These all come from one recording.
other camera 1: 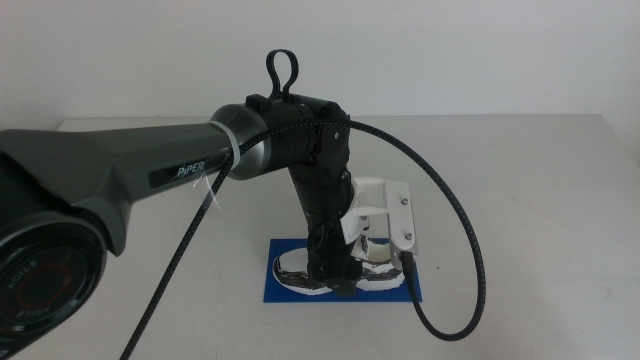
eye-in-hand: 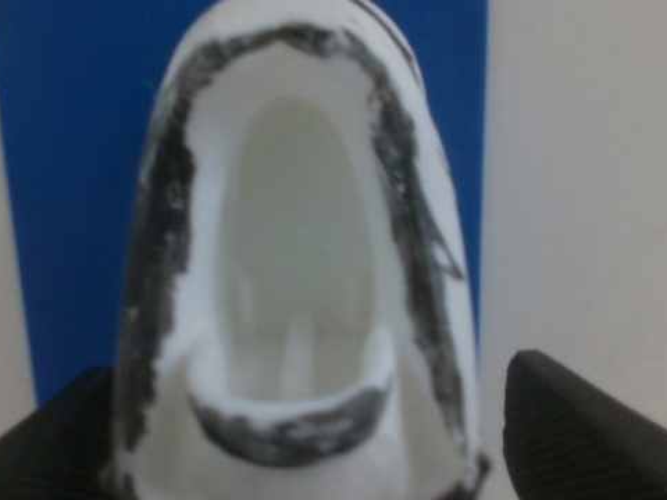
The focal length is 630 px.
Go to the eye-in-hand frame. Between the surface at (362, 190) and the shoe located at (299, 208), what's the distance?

1.4 cm

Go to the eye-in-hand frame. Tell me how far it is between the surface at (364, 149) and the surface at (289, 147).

1.6 cm

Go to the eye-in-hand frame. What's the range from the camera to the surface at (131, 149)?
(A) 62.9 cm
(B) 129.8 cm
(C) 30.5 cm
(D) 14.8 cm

(D)

